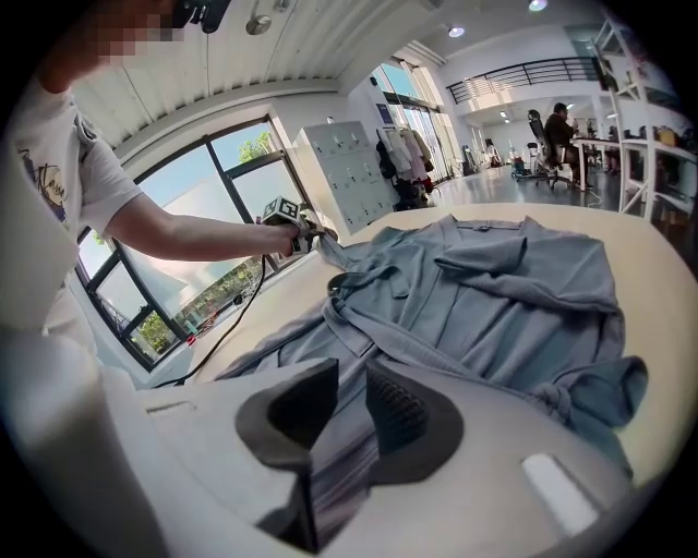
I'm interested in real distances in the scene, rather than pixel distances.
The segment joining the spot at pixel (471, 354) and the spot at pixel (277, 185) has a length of 2.6 m.
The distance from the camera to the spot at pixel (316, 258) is 0.6 m.
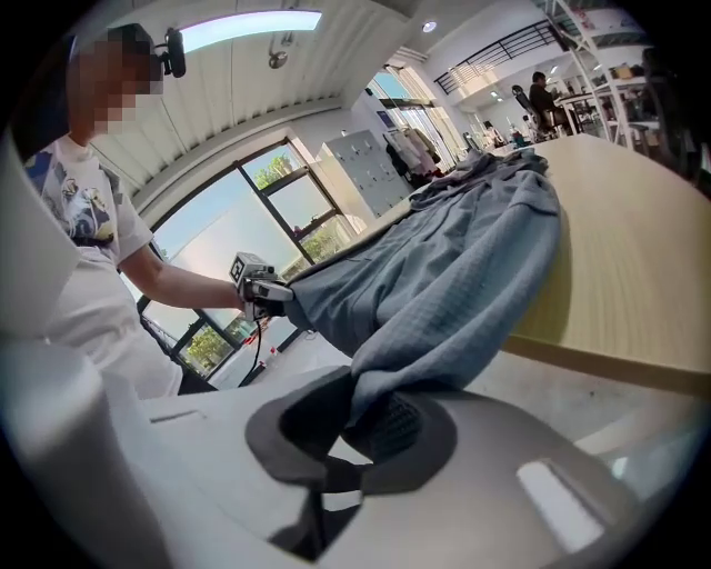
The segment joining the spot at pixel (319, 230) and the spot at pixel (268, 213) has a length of 0.8 m.
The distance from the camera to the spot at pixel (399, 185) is 2.4 m.
